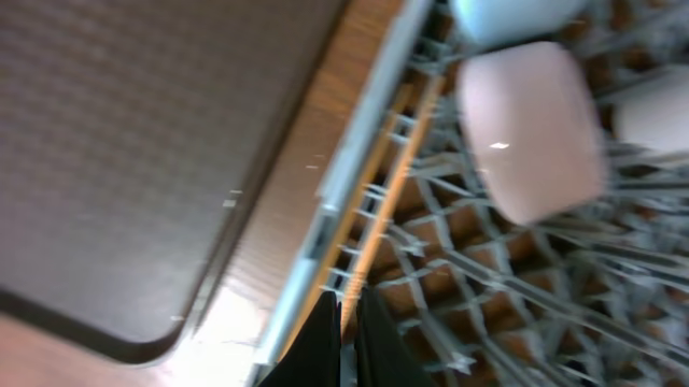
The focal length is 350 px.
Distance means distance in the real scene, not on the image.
What's the as-the-crow-flies distance from the spot at pixel (x=211, y=355) to the spot at pixel (x=173, y=317)? Answer: Roughly 45 mm.
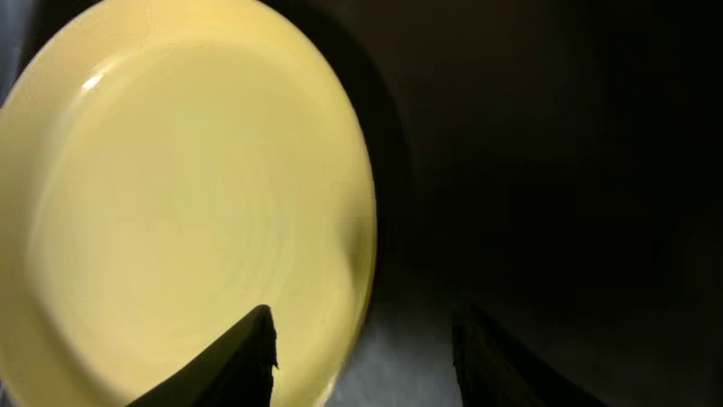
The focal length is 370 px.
What's the as-the-crow-flies distance from the spot at pixel (x=691, y=120) to the spot at pixel (x=390, y=340)? Answer: Roughly 116 mm.
